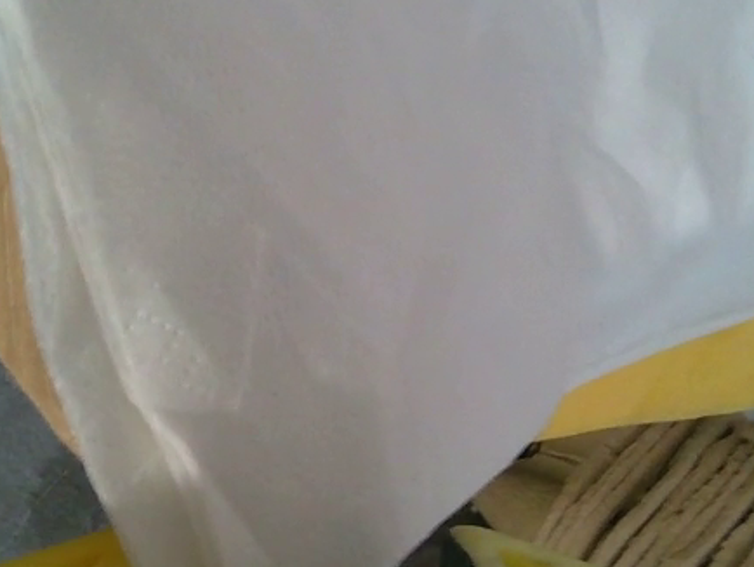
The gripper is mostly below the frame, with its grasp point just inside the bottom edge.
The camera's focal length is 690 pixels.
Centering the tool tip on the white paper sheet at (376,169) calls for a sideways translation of 0.01 meters right.
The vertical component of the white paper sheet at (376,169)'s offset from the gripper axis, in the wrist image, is 0.05 meters up.
